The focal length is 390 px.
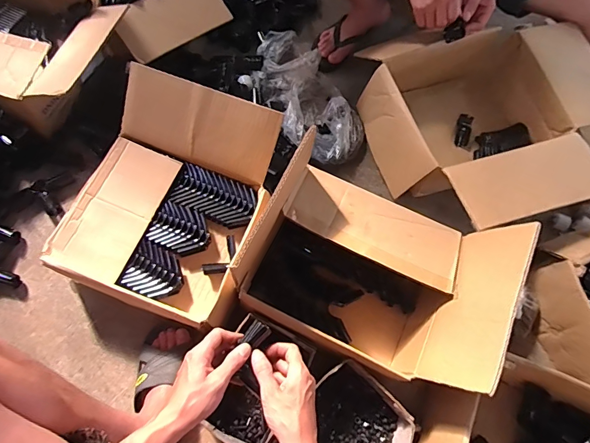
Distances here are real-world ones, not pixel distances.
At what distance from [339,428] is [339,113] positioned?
657mm

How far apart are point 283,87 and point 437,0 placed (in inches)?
13.93

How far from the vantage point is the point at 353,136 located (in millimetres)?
902

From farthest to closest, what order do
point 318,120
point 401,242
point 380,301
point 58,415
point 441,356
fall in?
point 318,120, point 380,301, point 401,242, point 441,356, point 58,415

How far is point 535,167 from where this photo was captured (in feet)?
2.514

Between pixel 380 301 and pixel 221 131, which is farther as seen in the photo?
pixel 380 301

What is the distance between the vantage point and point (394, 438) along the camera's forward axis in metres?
0.679

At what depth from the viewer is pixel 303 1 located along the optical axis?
3.407 feet

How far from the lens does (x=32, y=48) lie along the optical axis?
0.759 meters

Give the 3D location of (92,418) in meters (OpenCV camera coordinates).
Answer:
(-0.280, 0.272, 0.512)

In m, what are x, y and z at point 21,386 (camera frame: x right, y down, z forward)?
(-0.317, 0.191, 0.422)

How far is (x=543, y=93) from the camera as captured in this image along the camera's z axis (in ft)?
2.921

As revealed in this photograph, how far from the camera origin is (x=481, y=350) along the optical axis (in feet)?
1.811

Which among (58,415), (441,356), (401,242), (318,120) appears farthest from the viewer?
(318,120)

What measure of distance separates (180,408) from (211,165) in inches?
17.28

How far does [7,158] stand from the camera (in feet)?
2.532

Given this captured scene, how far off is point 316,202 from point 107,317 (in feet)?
1.508

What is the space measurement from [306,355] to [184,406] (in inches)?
10.77

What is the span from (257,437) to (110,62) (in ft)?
2.935

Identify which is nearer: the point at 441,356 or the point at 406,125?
the point at 441,356

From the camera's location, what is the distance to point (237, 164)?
72.5 centimetres

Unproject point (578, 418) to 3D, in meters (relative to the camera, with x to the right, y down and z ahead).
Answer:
(0.481, 0.336, 0.714)
